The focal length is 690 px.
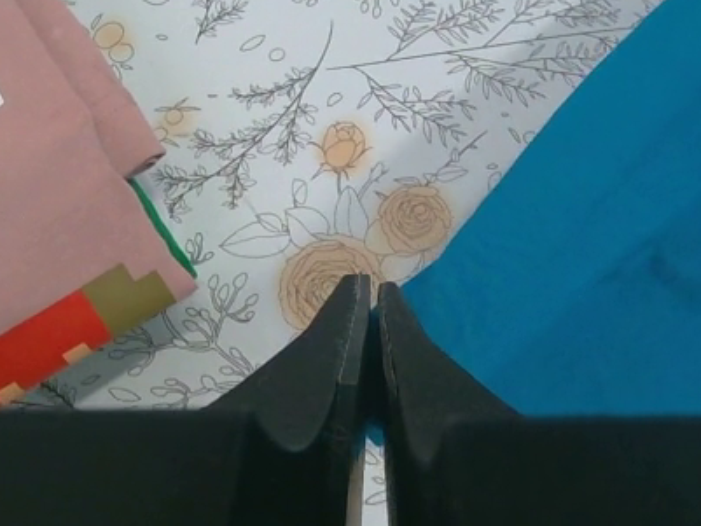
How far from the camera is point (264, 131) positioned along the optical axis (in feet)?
0.871

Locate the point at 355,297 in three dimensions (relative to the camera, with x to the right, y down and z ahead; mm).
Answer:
(1, 6, 130)

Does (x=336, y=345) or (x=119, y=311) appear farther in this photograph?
(x=119, y=311)

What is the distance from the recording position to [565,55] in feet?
0.886

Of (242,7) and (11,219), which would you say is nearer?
(11,219)

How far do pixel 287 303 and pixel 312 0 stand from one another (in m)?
0.125

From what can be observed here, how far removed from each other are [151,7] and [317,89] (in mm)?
78

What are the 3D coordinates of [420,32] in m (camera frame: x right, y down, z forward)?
(0.029, -0.094, 0.273)

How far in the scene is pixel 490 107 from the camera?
266mm

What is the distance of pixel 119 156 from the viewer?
8.66 inches

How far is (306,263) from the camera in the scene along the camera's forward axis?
0.836 ft

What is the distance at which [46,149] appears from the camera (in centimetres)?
21.0

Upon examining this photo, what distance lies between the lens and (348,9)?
0.276 meters

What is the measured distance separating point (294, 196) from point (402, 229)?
4.3 centimetres

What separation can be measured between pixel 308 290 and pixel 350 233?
0.087ft

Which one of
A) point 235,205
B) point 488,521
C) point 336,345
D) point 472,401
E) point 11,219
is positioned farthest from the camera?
point 235,205

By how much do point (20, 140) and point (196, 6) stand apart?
0.336 feet

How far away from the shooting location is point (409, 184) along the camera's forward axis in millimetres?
260

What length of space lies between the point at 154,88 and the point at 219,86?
26mm

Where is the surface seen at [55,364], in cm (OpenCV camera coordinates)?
(-8.3, 2.8, 19.8)

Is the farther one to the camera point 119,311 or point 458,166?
point 458,166

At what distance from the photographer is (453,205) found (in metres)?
0.258

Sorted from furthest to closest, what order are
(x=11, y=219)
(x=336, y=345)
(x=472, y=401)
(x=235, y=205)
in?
(x=235, y=205) → (x=11, y=219) → (x=336, y=345) → (x=472, y=401)
